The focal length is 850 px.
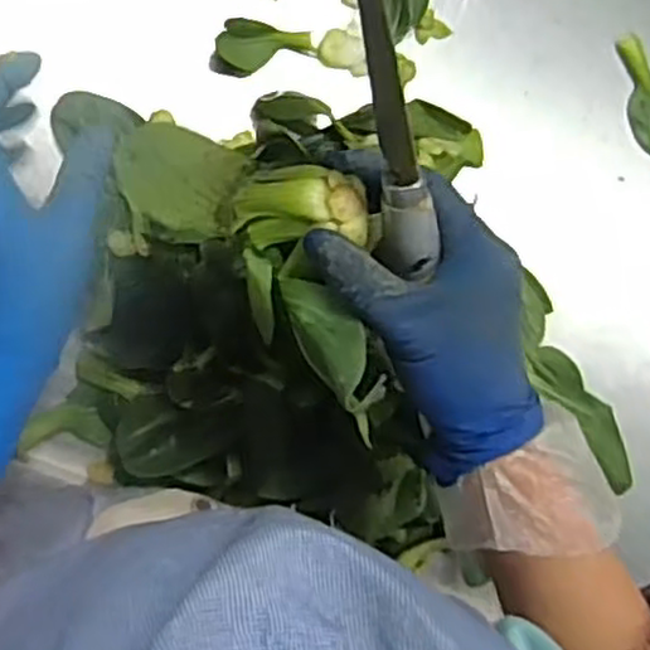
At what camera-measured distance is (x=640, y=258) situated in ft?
1.959

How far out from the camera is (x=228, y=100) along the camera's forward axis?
514 mm

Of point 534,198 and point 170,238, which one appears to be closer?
point 170,238

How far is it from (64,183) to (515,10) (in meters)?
0.361

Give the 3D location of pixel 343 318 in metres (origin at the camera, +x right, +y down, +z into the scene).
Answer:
(0.006, -0.004, 0.356)

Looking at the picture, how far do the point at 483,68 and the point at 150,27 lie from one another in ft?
0.723

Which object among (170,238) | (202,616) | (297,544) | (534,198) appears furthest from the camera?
(534,198)

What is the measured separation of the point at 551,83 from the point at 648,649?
345 millimetres

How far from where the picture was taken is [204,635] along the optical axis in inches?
9.79

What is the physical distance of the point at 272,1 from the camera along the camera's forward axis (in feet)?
1.705

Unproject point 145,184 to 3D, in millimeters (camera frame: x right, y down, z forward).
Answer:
(-105, -82, 480)

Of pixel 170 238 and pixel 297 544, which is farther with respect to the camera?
pixel 170 238

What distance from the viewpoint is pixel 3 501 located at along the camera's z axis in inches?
17.41

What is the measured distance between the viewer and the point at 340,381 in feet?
1.103

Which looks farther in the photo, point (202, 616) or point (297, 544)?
point (297, 544)

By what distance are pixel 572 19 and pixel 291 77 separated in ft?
0.655

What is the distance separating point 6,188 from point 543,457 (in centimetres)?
24.4

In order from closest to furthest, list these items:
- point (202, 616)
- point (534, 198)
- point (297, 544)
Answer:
point (202, 616) < point (297, 544) < point (534, 198)

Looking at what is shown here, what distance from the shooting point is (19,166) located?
385 millimetres

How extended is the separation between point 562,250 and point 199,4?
28.2 centimetres

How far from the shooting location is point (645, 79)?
588mm

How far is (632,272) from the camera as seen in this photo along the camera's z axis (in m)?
0.594

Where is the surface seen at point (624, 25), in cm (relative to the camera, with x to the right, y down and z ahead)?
(20.0, -20.4, 58.4)
